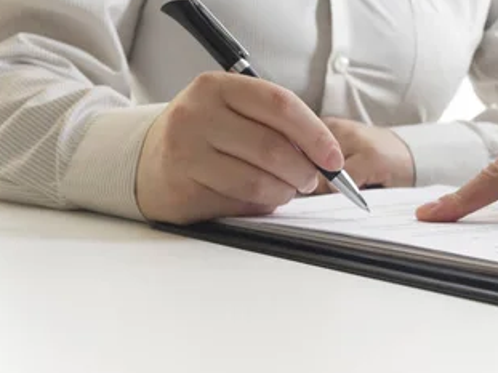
Query: Of point column 437, row 53 and point column 53, row 144, which sits deeper in the scene?
a: point column 437, row 53
b: point column 53, row 144
Result: a
Query: Which of point column 164, row 167 or point column 13, row 151 is the shorter distance from the camera?
a: point column 164, row 167
b: point column 13, row 151
Result: a
Query: Give an estimate of the distance between the shirt cuff at pixel column 109, row 162 and the pen at pixel column 240, row 66.
a: 1.9 inches
b: 3.6 inches
Result: b
